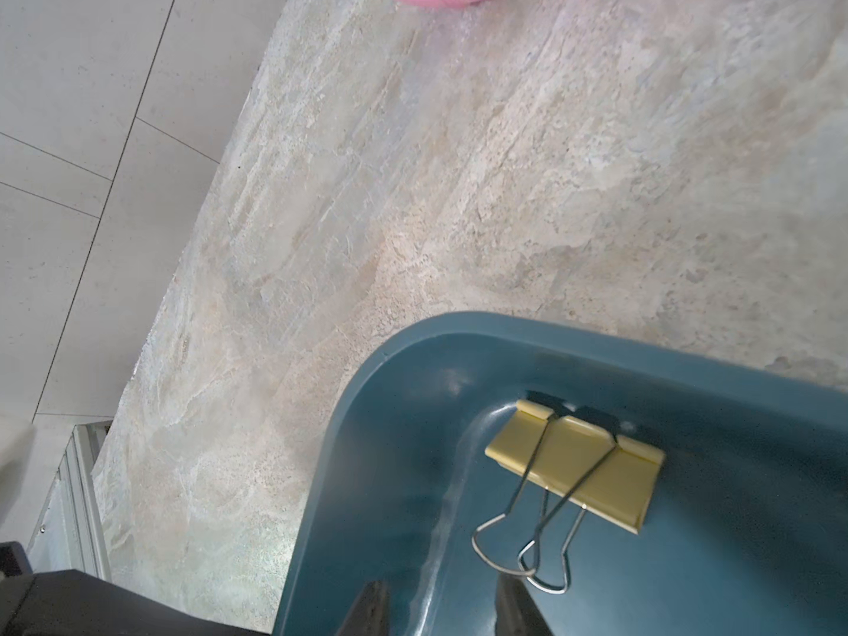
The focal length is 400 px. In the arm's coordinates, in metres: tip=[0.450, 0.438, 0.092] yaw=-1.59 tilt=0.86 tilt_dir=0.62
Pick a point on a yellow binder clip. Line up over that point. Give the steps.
Yellow binder clip: pixel (586, 472)
Spot straight below the gripper: (538, 549)
Gap right in the picture ≈ 0.022 m
Gap up in the picture ≈ 0.026 m
Picture right, in the arm's axes = (cos(yaw), sin(yaw)) = (cos(-1.59), sin(-1.59)) = (-0.019, -1.000)
Picture up, in the arm's axes = (-sin(yaw), cos(yaw)) = (1.000, -0.019)
Move = gap right × picture right + gap up × picture up = 0.022 × (-0.019, -1.000) + 0.026 × (1.000, -0.019) = (0.026, -0.022) m
Goal = tip + move = (0.450, 0.438) + (0.026, -0.022) = (0.476, 0.416) m
Distance to move = √(0.026² + (-0.022)²) = 0.034 m
Lined up to begin with (within 0.02 m)? 0.034 ≥ 0.02, so no
